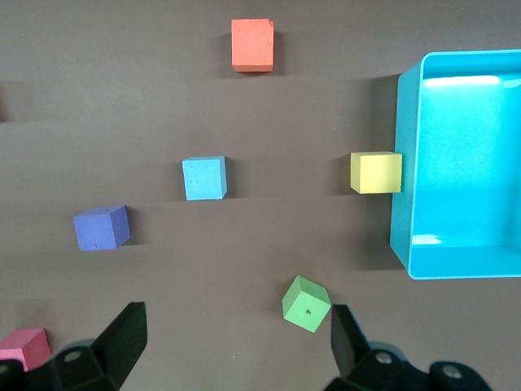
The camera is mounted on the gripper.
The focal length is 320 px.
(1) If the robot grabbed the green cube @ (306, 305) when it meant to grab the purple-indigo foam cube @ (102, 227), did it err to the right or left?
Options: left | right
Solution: right
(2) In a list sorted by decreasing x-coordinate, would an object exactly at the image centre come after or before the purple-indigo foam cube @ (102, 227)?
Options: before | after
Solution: before
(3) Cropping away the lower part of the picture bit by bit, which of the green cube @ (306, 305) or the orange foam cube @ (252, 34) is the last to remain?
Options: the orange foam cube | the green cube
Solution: the orange foam cube
